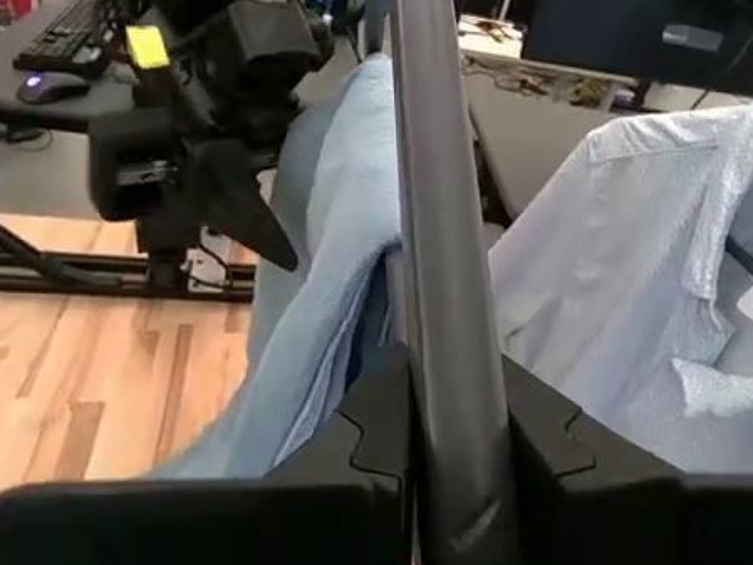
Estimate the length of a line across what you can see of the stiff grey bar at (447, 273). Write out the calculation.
Real size ≈ 1.3 cm
Opposite edges: (405, 277), (487, 270)
Size in the image = √((487 − 405)² + (277 − 270)²) = 82 px
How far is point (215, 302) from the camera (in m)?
0.84
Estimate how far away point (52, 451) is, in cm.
60.9
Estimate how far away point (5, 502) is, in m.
0.03
